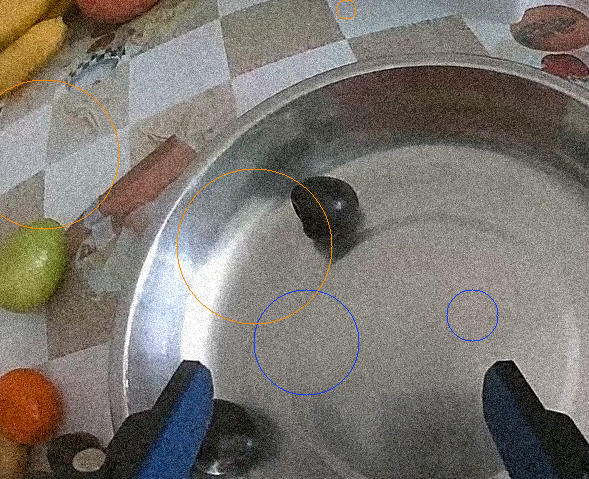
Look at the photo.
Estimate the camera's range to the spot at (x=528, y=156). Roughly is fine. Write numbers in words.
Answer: eighteen centimetres
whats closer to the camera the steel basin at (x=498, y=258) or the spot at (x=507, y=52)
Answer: the steel basin at (x=498, y=258)
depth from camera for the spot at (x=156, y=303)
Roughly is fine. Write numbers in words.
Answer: eighteen centimetres
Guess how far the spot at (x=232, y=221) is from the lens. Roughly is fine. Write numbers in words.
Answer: twenty centimetres
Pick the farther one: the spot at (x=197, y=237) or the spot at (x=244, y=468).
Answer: the spot at (x=197, y=237)
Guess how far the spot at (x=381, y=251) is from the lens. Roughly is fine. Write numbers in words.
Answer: nineteen centimetres
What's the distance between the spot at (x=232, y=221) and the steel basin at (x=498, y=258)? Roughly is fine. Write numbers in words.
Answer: eleven centimetres
